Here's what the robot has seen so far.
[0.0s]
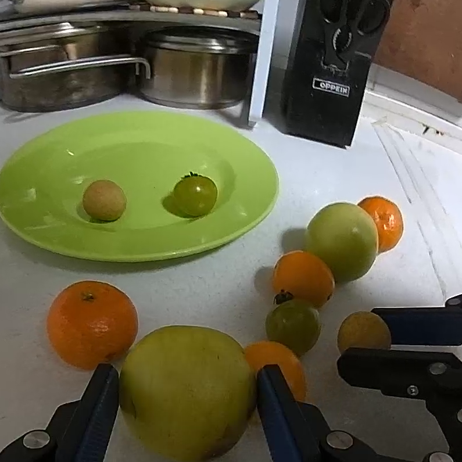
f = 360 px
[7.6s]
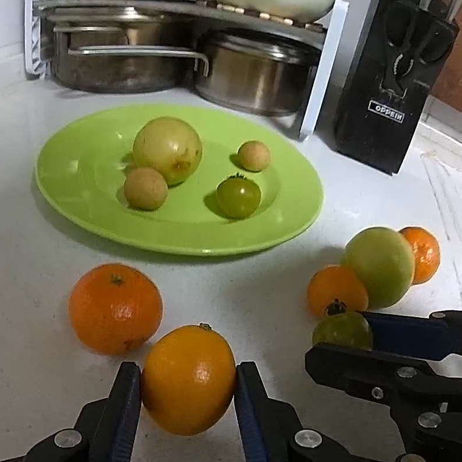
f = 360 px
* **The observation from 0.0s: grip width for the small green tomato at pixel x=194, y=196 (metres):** 0.029
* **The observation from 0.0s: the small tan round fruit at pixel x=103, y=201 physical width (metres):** 0.029
